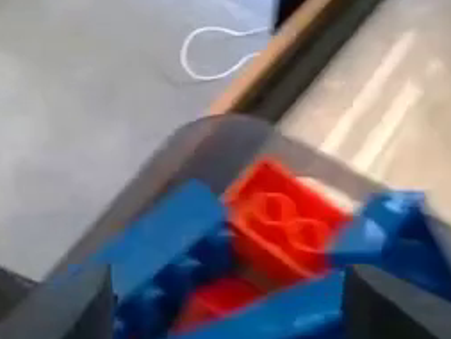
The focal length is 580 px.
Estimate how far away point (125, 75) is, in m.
1.336
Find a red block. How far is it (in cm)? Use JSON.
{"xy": [289, 222], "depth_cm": 18.6}
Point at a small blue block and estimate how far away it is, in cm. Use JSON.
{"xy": [385, 239], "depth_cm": 17.1}
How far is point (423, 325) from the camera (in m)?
0.075
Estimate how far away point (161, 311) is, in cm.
17.2
